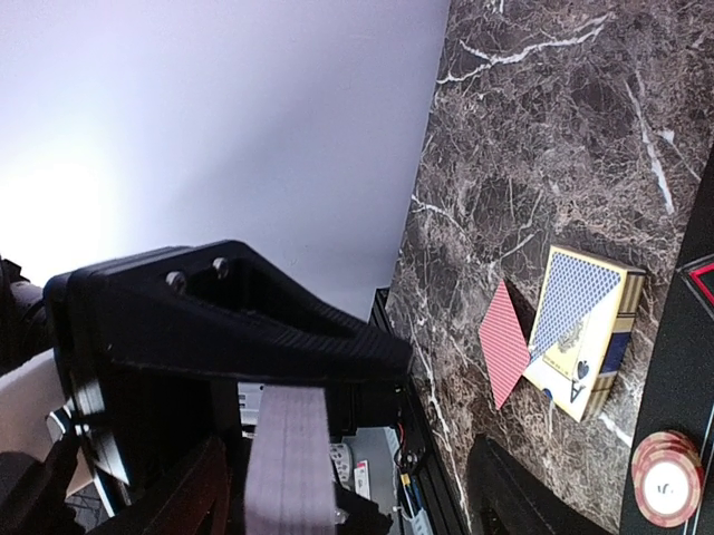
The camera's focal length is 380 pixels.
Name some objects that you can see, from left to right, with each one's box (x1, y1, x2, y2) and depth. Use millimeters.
red diamond card: [479, 281, 530, 409]; 280 mm
playing card box: [523, 246, 645, 421]; 186 mm

